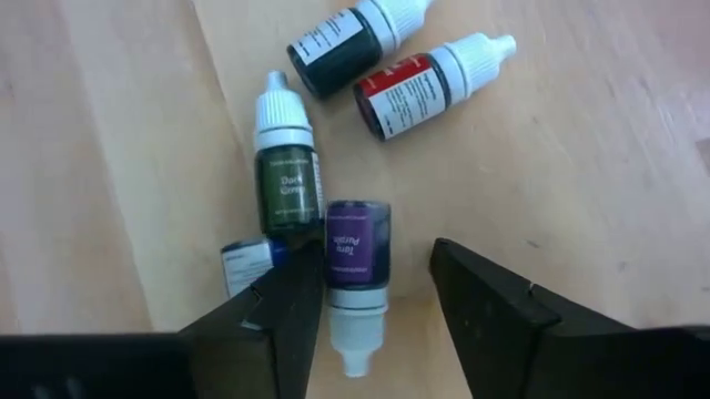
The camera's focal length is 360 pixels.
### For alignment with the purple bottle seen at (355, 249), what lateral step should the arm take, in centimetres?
Roughly 1.0 centimetres to the left for the purple bottle seen at (355, 249).

